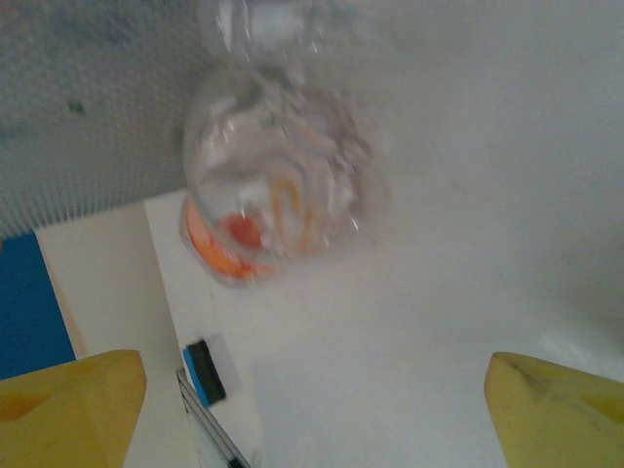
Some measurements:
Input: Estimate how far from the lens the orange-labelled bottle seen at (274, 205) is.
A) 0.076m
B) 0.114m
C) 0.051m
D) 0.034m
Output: B
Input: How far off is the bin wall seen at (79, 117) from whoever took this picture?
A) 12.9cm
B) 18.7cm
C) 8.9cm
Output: A
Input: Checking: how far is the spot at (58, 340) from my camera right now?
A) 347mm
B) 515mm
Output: B
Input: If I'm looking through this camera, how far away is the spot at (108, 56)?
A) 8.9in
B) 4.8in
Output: B
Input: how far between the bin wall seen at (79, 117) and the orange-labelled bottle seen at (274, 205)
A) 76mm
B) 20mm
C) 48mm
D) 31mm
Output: A
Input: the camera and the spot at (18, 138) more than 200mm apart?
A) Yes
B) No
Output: B
